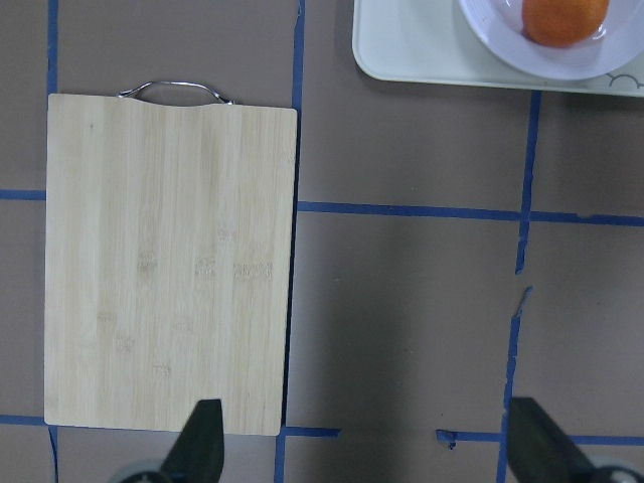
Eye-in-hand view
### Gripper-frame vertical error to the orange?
Up by 22.7 cm

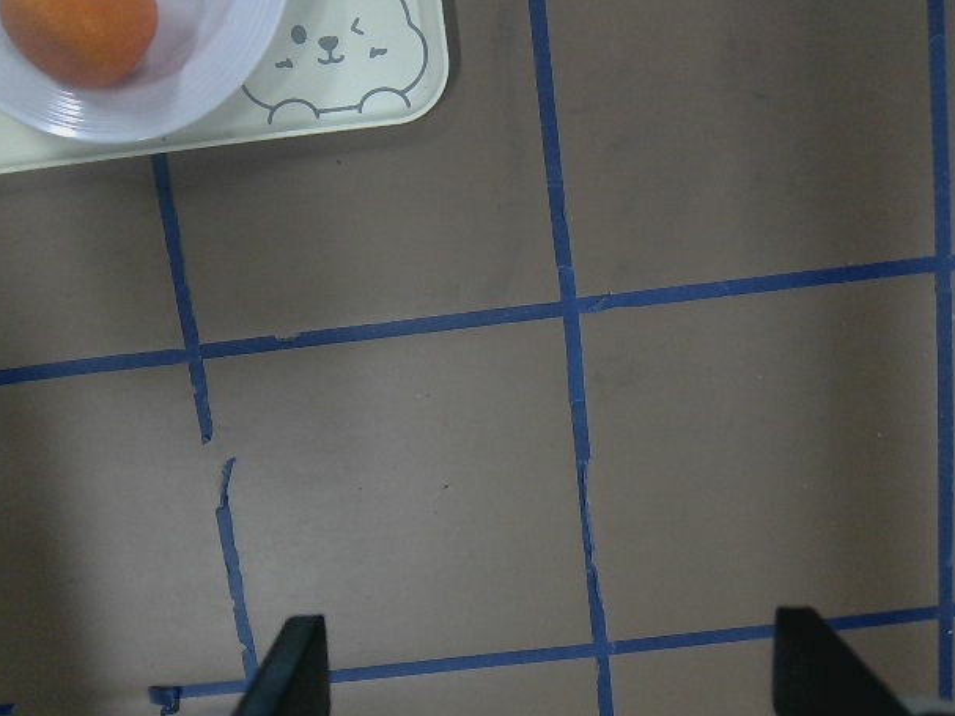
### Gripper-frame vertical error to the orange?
Up by 21.1 cm

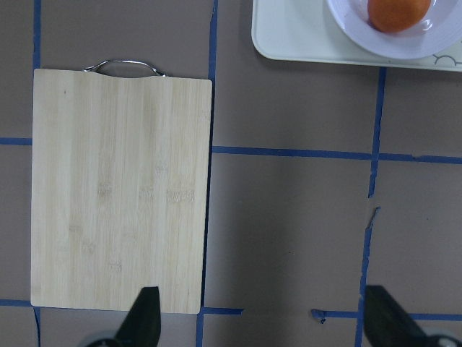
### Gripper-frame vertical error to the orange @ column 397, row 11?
Up by 23.0 cm

